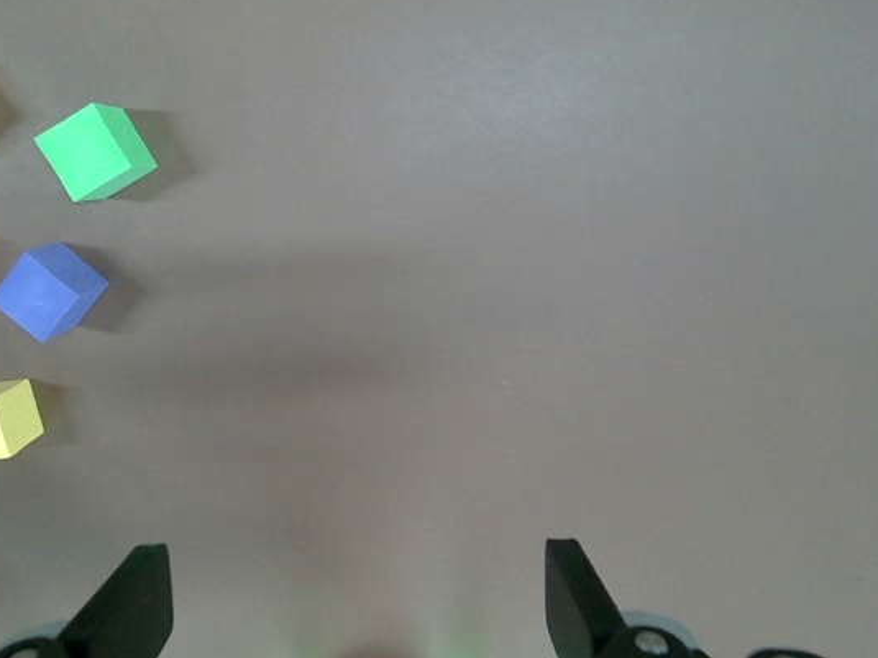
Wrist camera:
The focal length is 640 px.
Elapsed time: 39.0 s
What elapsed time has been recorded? The recorded elapsed time is 39.0 seconds.
how far away is the purple block seen at <48, 291> from the green cube seen at <96, 153>
A rough figure will do. About 0.13 m
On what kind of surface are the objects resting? A plain, smooth grey surface.
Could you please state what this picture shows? The picture shows a few coloured blocks on a plain surface, viewed from above a gripper with two dark fingers.
What gripper opening do I need for the purple block seen at <48, 291>? A rough figure will do. About 0.07 m
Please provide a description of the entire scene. Three blocks, coloured green, blue and yellow, rest along the left side of a plain grey surface, with the yellow one partly cut off by the edge of the picture. Two dark gripper fingers extend into view from the bottom. The remainder of the surface is largely empty, with soft shadows and faint reflections of light.
